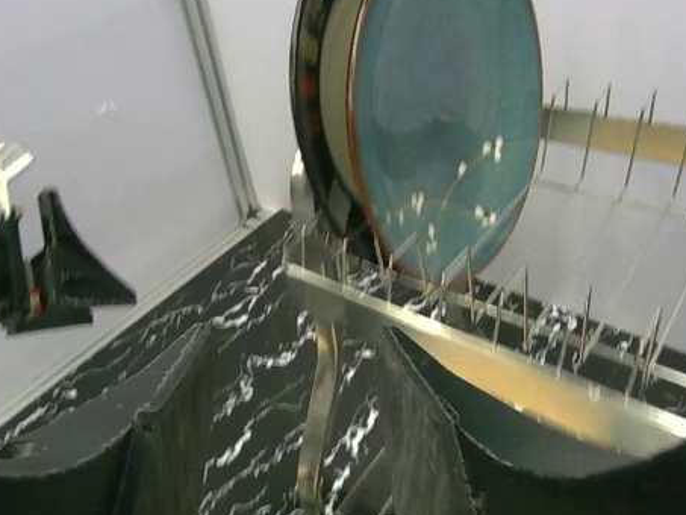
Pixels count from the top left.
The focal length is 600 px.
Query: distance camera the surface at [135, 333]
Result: About 85.0 cm
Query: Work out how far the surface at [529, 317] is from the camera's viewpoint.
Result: About 78.5 cm
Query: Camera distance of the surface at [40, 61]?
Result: About 72.8 cm
